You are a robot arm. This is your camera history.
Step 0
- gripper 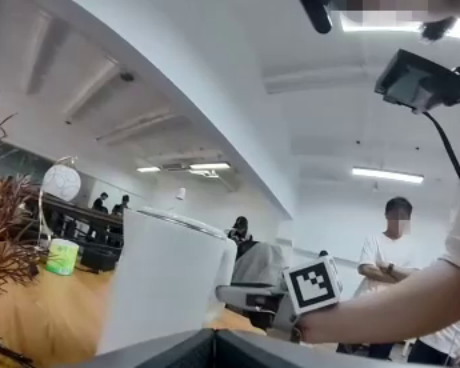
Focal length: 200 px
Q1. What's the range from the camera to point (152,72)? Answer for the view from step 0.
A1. around 151 cm

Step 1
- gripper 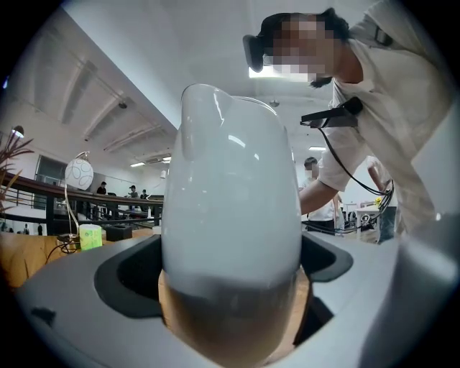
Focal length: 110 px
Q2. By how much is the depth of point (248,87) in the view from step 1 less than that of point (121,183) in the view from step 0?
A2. 378 cm

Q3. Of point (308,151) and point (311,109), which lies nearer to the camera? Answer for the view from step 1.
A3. point (311,109)

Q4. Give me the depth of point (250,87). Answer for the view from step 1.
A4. around 205 cm

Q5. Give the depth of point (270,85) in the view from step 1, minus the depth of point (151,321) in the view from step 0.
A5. 180 cm

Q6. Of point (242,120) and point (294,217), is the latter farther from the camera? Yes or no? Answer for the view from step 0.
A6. yes

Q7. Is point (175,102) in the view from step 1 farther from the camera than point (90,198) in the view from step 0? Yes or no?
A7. no

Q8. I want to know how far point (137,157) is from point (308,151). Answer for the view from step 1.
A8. around 869 cm

